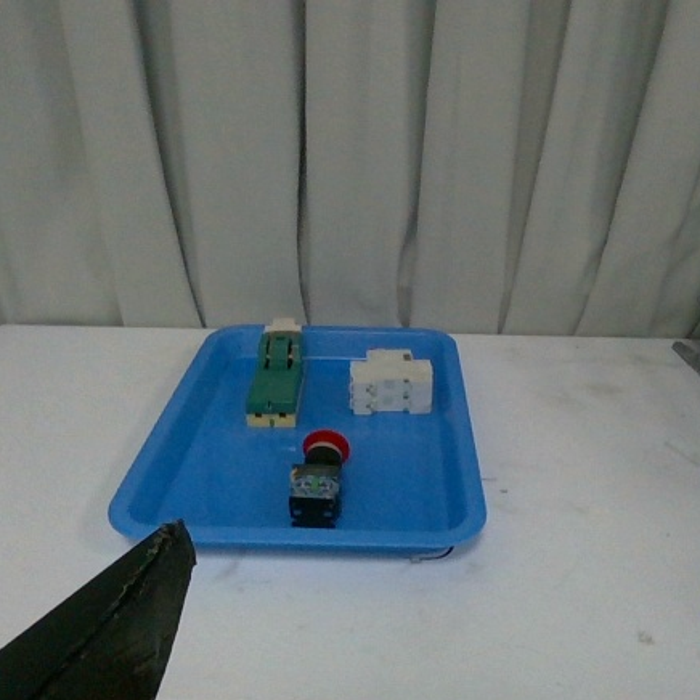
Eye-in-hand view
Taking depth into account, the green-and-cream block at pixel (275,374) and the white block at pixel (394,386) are 11.8 cm apart.
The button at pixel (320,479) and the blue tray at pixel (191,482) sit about 12.0 cm from each other.
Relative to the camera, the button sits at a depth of 47.6 cm.
